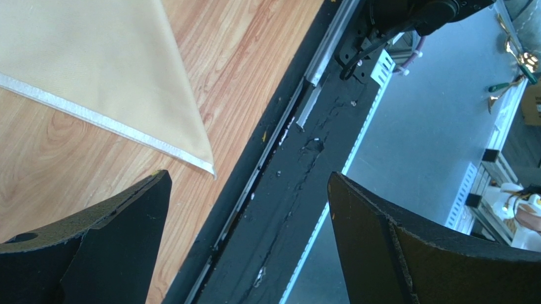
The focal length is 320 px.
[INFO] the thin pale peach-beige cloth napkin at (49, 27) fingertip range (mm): 216
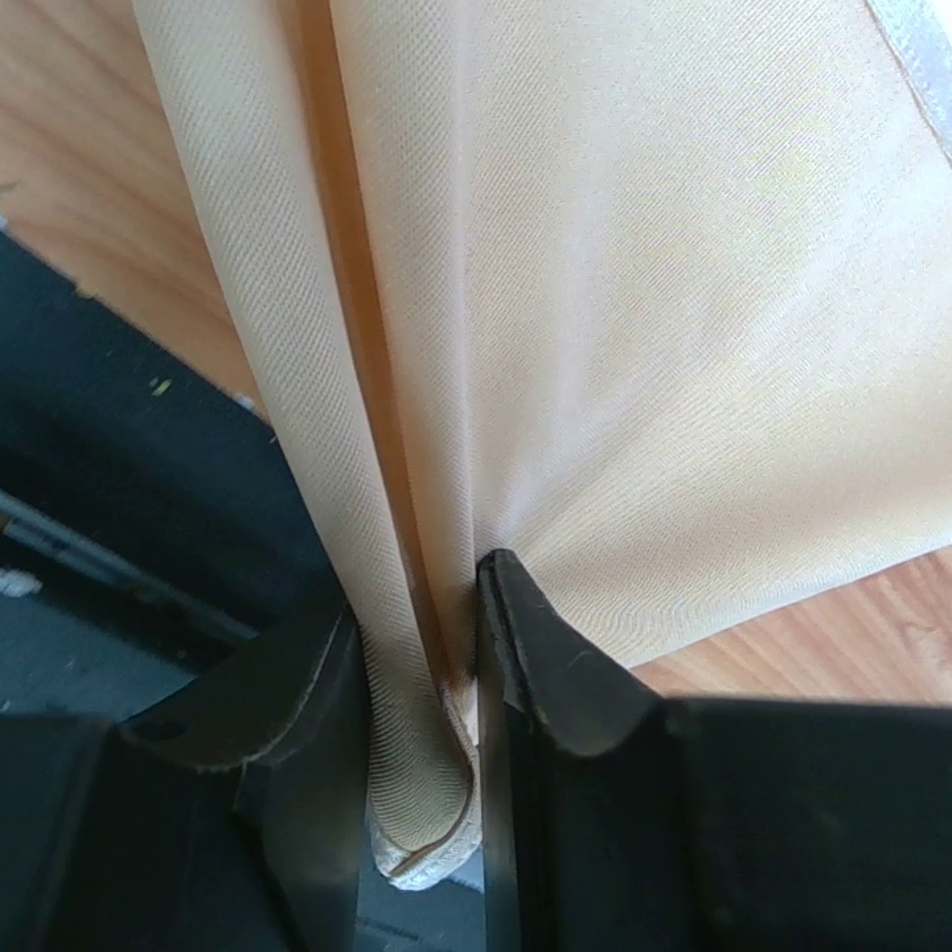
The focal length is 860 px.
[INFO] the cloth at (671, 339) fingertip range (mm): 59
